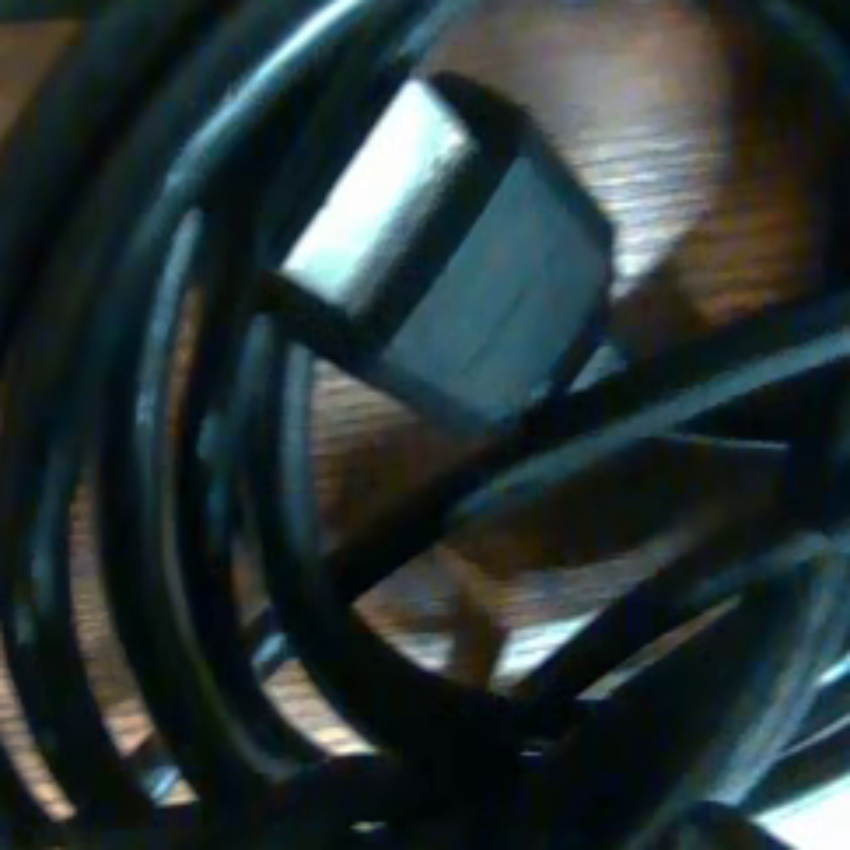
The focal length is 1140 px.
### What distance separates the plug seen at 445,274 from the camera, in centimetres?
Roughly 7.5 cm.

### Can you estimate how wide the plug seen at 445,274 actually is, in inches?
The plug seen at 445,274: about 0.8 in.

